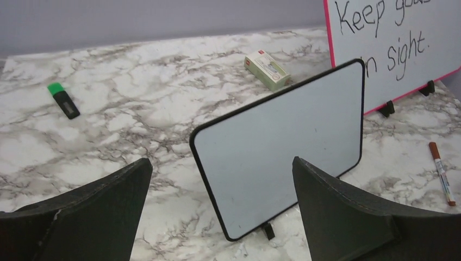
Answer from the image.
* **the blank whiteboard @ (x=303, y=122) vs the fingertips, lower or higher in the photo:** higher
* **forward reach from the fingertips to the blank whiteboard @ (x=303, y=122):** 15.4 cm
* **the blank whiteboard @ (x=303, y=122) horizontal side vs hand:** right
